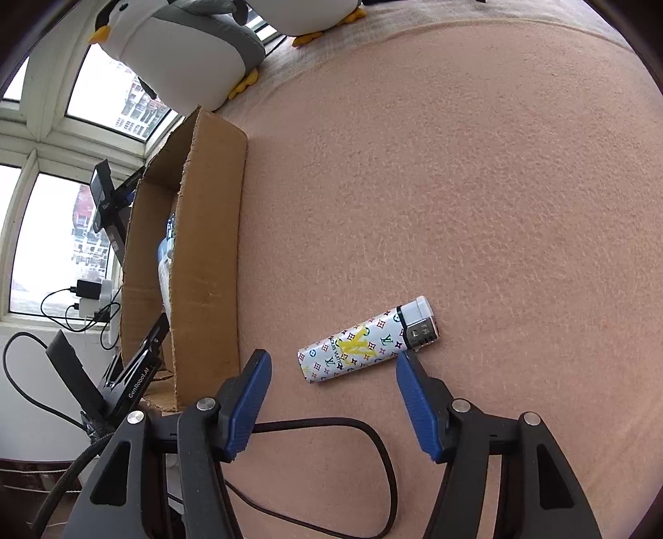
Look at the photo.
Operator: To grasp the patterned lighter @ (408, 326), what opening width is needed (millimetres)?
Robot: 21mm
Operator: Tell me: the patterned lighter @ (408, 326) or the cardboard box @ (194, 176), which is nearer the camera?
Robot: The patterned lighter
